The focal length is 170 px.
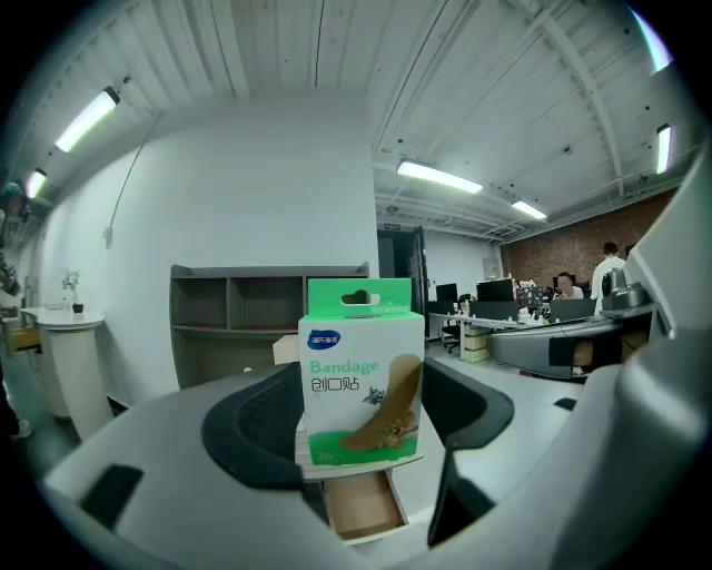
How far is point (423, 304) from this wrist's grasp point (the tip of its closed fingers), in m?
3.559

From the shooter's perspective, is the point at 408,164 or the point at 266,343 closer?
the point at 266,343

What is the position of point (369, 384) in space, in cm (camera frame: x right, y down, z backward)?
(0.7, 5.6, -8.3)

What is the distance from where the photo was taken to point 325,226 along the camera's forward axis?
797 mm

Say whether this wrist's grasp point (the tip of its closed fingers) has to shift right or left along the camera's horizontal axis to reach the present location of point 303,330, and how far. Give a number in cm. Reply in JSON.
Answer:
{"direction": "left", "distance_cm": 3.5}

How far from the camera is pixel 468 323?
253.4 cm

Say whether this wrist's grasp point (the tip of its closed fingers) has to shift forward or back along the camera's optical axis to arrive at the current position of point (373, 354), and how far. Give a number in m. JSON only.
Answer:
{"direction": "back", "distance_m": 0.026}

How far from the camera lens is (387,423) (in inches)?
3.17

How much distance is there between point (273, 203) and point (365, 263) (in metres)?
0.554

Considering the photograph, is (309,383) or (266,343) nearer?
(309,383)

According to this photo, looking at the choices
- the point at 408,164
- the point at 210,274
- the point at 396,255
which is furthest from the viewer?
the point at 396,255

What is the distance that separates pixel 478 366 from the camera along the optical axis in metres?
2.127

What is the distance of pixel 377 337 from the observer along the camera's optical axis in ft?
0.280

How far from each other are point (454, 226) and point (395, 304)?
15.194 feet

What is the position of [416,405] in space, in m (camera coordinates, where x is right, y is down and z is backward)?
(0.036, 0.074, -0.083)

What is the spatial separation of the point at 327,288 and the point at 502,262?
6.095 m

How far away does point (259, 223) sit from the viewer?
0.728m

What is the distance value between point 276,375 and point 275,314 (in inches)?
28.74

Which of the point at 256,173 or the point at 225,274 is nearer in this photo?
the point at 225,274

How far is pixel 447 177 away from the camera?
1585 mm

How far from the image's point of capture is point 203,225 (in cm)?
66.3

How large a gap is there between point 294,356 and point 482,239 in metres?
5.654

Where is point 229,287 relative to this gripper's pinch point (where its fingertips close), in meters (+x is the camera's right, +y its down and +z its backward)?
(-0.509, -0.029, -0.467)

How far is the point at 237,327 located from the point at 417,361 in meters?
0.741

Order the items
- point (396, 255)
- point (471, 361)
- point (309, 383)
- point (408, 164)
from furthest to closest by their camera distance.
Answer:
point (396, 255)
point (471, 361)
point (408, 164)
point (309, 383)

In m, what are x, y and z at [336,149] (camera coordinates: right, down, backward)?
(-0.116, -0.788, -0.852)

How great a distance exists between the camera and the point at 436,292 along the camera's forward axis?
3464 millimetres
